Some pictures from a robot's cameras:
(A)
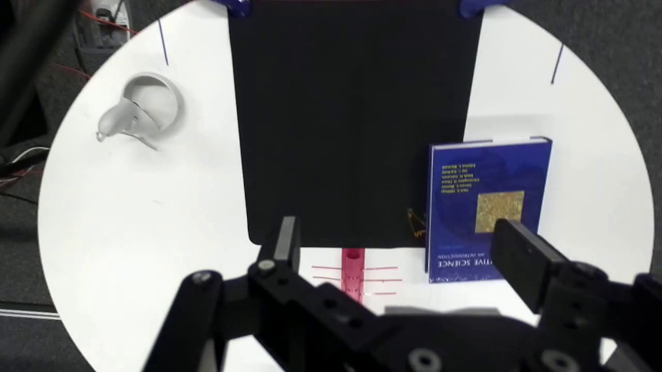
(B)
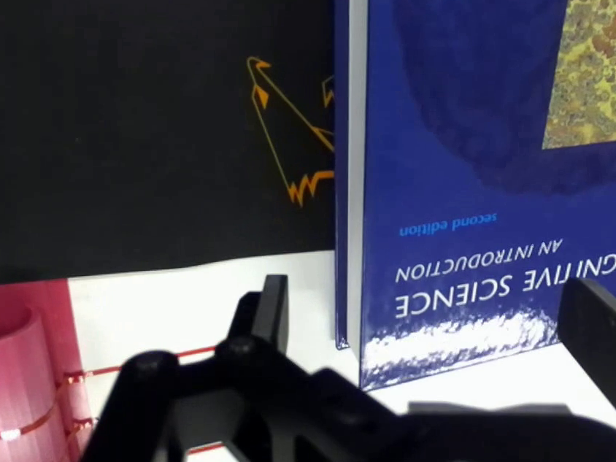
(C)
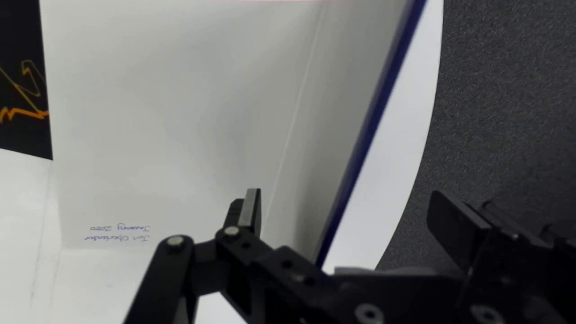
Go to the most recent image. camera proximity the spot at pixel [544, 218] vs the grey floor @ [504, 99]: the grey floor @ [504, 99]
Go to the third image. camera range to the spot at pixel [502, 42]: 122.2 cm
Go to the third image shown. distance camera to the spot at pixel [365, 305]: 7.3 cm
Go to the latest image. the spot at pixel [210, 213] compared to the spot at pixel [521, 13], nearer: the spot at pixel [210, 213]
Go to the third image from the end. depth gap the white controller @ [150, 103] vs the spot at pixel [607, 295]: 47.1 cm
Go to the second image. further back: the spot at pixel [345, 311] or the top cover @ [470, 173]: the spot at pixel [345, 311]
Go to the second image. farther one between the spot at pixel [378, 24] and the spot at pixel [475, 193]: the spot at pixel [475, 193]
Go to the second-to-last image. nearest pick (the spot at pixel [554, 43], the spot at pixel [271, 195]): the spot at pixel [554, 43]
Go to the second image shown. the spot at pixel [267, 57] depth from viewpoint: 18.8 cm
